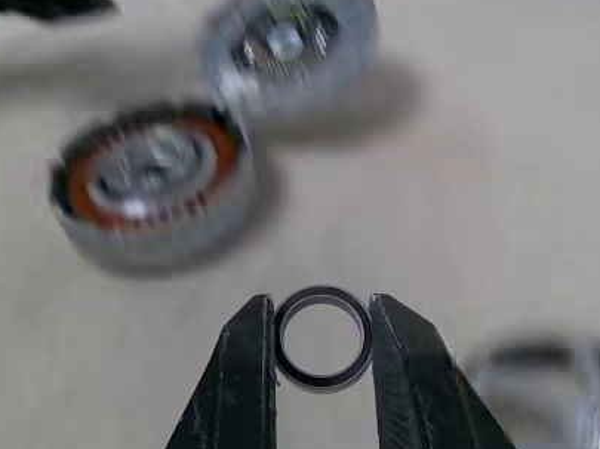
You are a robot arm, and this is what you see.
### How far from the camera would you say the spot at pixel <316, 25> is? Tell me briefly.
Measured from the camera, the spot at pixel <316, 25> is 0.272 m away.

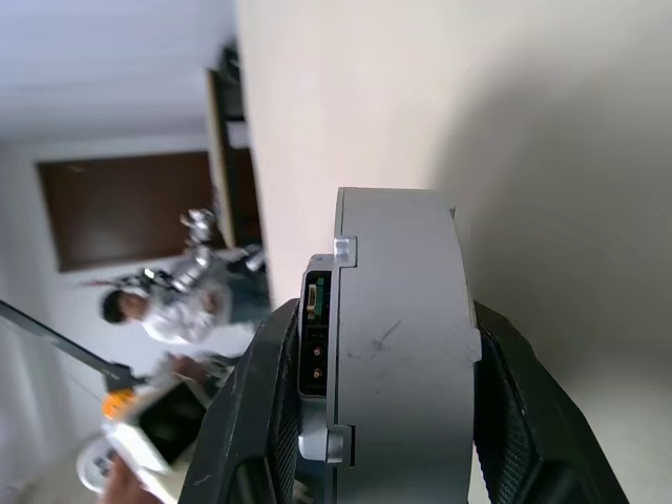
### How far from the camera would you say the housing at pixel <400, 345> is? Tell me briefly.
Measured from the camera, the housing at pixel <400, 345> is 0.070 m away.

